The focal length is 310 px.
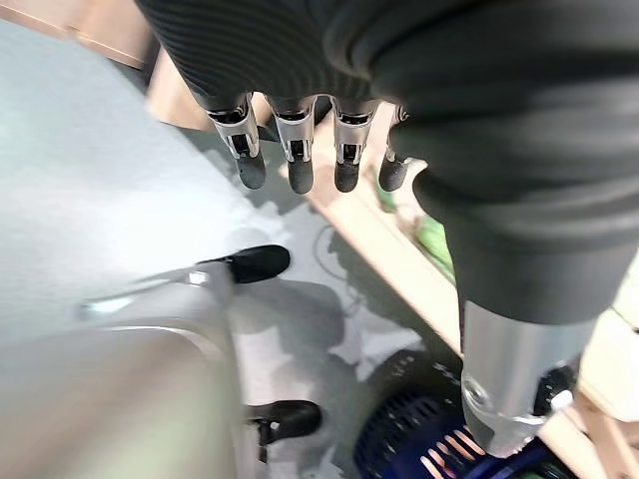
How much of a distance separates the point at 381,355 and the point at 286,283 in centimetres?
29.0

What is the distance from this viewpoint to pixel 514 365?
7.7 cm

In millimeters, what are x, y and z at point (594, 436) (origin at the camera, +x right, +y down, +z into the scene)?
(272, 182, 314)

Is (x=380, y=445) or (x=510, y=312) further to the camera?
(x=380, y=445)

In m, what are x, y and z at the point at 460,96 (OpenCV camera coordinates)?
(0.022, -0.027, 0.052)

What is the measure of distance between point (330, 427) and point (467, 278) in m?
0.758

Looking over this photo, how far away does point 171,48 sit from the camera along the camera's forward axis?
0.074 m

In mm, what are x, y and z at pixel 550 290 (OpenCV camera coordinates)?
(46, 7, 65)

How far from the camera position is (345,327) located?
0.729 m

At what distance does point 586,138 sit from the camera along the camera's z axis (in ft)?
0.155

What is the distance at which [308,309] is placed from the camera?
0.709 m

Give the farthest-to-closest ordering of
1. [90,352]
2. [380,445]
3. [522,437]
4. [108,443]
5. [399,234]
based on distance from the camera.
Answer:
[380,445], [399,234], [90,352], [108,443], [522,437]

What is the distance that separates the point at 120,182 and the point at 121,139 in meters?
0.088

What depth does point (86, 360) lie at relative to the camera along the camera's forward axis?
5.97 inches

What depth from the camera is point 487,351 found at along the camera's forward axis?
81mm

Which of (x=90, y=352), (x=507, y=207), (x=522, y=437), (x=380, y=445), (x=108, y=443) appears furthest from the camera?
(x=380, y=445)

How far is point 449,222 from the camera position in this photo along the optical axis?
0.070 m

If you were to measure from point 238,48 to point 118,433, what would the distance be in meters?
0.135

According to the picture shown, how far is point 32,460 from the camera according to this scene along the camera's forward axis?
0.302 ft

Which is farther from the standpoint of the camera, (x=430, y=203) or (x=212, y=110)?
(x=212, y=110)

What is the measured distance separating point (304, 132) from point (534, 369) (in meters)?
0.133

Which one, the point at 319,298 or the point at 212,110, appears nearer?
the point at 212,110
